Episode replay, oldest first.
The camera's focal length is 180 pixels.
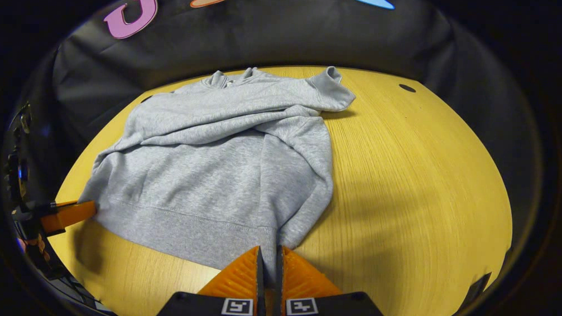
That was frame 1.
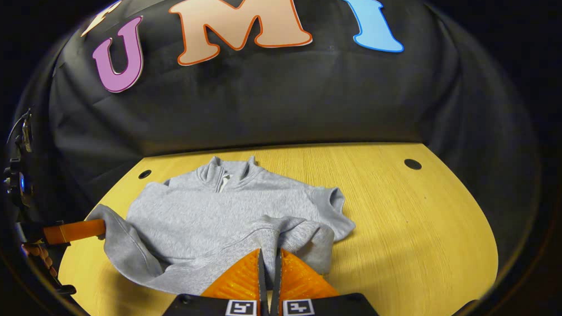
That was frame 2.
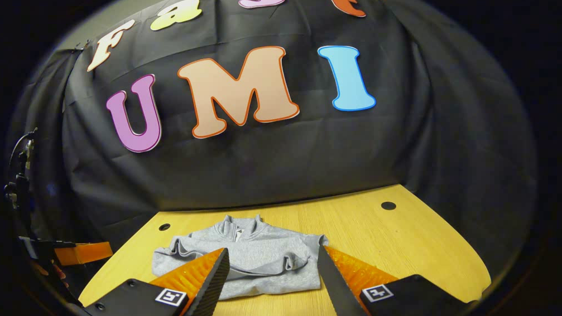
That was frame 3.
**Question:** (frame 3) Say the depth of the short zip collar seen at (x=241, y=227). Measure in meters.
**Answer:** approximately 0.522 metres

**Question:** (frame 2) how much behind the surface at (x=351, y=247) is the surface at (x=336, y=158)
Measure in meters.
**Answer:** approximately 0.257 metres

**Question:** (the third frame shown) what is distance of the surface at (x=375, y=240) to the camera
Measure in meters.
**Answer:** approximately 0.375 metres

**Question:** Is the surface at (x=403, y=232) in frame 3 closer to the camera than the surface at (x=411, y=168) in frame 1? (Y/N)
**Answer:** N

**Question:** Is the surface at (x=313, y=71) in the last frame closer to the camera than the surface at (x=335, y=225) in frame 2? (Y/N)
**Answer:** N

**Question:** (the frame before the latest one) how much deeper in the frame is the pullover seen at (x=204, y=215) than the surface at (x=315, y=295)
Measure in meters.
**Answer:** approximately 0.215 metres

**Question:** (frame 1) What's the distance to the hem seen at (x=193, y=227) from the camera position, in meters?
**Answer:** approximately 0.147 metres

